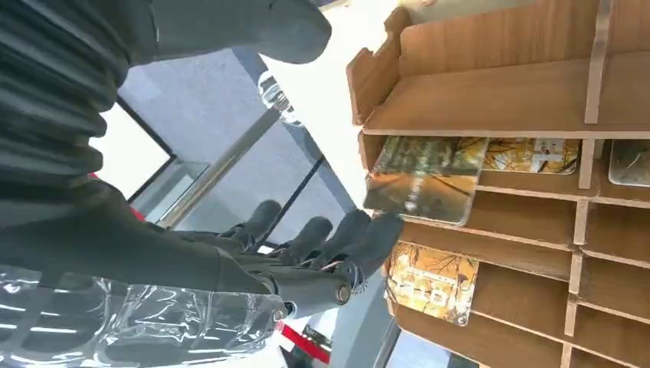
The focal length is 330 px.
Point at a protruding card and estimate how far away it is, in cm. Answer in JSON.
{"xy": [424, 177], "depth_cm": 16.0}
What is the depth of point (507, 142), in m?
0.150
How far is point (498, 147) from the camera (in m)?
0.152
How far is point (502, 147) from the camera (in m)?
0.151
